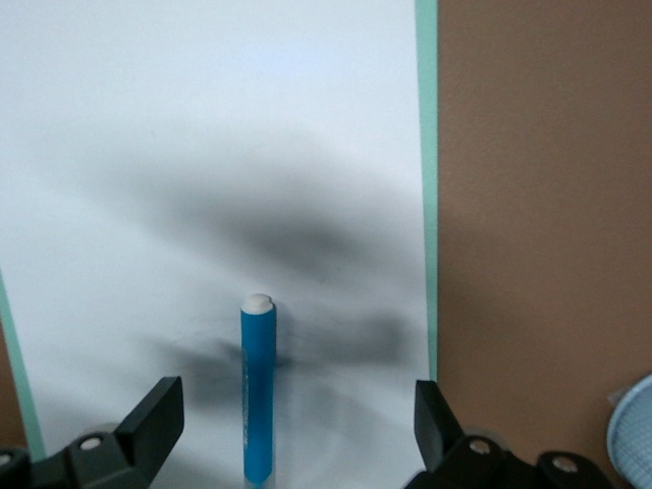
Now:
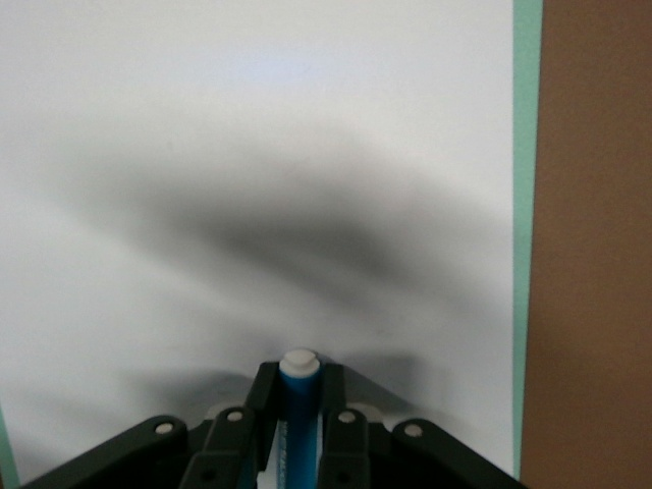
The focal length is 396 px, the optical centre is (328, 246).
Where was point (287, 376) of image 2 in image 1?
[247, 313]
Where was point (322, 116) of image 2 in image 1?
[271, 110]
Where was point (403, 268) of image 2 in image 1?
[338, 229]
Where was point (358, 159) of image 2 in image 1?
[299, 144]
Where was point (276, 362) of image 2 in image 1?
[240, 306]
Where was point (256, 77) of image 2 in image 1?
[218, 81]
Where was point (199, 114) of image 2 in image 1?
[174, 109]
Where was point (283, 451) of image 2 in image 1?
[246, 376]
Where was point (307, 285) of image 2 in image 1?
[263, 244]
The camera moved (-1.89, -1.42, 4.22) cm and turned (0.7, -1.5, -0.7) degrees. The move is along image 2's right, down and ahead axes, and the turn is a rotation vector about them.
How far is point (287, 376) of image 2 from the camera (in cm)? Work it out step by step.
In image 1: (247, 313)
Lens distortion: small
Without the rotation = (247, 313) rotated by (-0.7, 1.5, 0.7) degrees = (257, 317)
Shift in y = 317 - 376 = -59 px
Pixels from centre = 317 - 246 = 71 px
Depth = (focal length * move down - pixels from centre * move ahead) / shift = (396 * (-1.42) - 71 * 4.22) / (-59) = (-562.32 - 299.62) / (-59) = -861.94 / (-59) = 14.6 cm
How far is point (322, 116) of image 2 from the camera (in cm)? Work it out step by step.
In image 1: (271, 110)
Lens distortion: small
Without the rotation = (271, 110) rotated by (-0.7, 1.5, 0.7) degrees = (283, 115)
Shift in x = 283 - 322 = -39 px
Pixels from centre = 283 - 328 = -45 px
Depth = (focal length * move right - pixels from centre * move ahead) / shift = (396 * (-1.89) - (-45) * 4.22) / (-39) = (-748.44 - (-189.9)) / (-39) = -558.54 / (-39) = 14.3 cm
